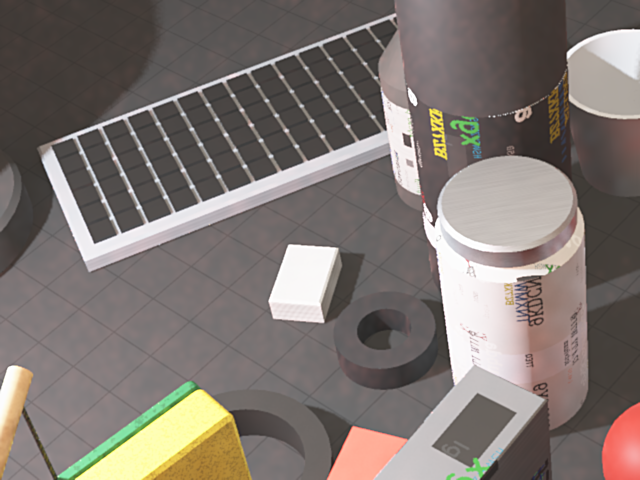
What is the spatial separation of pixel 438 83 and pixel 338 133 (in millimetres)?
234

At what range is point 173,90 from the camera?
104.7 centimetres

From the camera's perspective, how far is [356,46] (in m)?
1.024

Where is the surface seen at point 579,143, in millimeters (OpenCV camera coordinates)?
(162, -60, 883)

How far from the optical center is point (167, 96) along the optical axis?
104.3 cm

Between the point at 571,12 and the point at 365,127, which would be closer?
the point at 365,127

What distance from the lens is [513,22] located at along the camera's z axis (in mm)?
695

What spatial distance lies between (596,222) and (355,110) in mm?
189

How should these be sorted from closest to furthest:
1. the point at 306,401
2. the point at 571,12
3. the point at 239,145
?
the point at 306,401
the point at 239,145
the point at 571,12

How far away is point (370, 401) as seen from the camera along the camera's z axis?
811mm

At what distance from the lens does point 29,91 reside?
3.520ft

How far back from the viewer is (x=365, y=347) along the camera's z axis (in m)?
0.815

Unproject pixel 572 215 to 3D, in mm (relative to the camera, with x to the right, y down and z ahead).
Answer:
(122, -12, 685)

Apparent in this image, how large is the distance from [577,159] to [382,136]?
5.13 inches

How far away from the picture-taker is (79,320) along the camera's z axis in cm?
89.2

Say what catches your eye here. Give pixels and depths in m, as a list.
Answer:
- block [305, 283]: 0.860 m

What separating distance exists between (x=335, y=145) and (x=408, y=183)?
69mm
